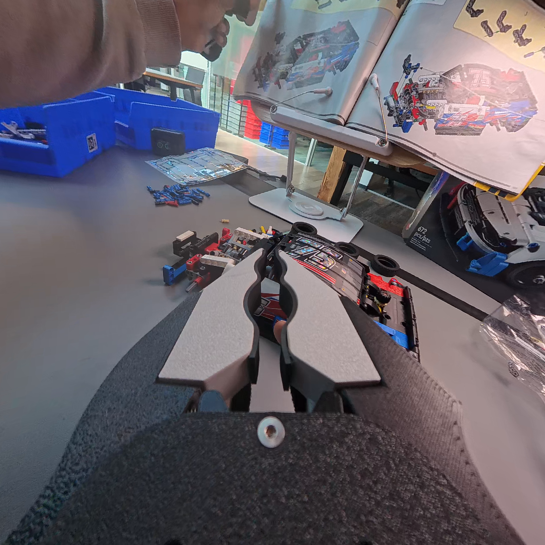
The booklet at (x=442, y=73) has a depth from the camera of 29.4 cm.
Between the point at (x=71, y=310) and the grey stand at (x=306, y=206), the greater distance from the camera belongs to the grey stand at (x=306, y=206).
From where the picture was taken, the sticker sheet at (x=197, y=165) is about 54.1 cm away.
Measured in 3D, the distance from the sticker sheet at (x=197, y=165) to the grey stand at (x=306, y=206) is 27.9 cm.
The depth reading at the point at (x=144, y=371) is 6.5 cm.
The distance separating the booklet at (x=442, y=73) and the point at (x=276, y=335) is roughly 38.9 cm.
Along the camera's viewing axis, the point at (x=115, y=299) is 22.0 cm out.
